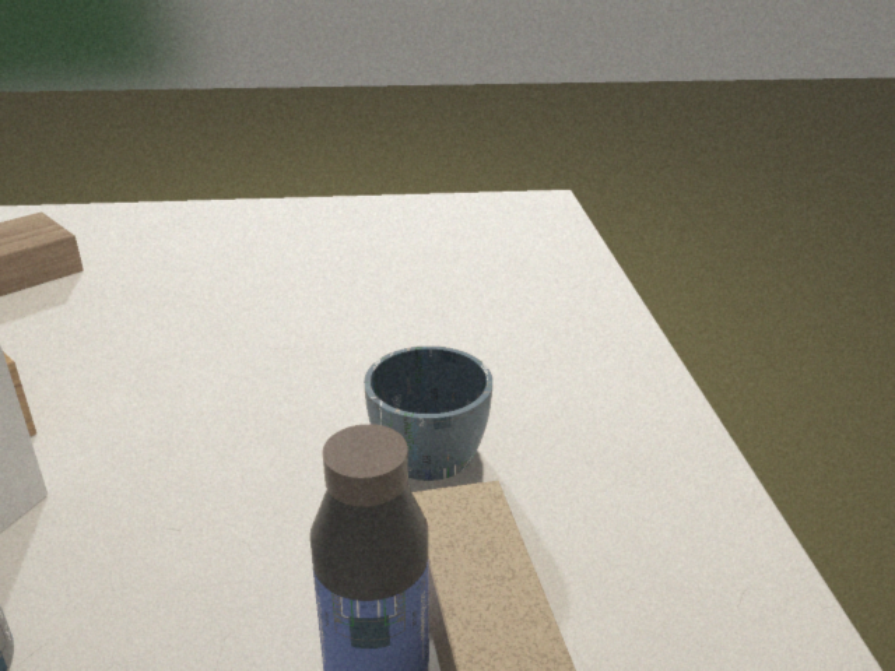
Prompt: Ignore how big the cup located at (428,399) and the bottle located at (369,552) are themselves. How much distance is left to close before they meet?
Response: about 100 mm

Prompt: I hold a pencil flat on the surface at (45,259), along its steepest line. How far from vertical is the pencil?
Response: about 0°

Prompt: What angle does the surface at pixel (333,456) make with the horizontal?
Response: about 1°

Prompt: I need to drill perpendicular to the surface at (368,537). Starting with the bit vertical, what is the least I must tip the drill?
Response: about 70°

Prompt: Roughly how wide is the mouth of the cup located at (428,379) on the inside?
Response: about 66 mm

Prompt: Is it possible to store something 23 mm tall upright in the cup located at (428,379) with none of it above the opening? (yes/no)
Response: yes

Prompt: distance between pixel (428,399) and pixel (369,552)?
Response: about 221 mm

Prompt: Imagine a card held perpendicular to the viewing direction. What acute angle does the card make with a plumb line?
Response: about 31°

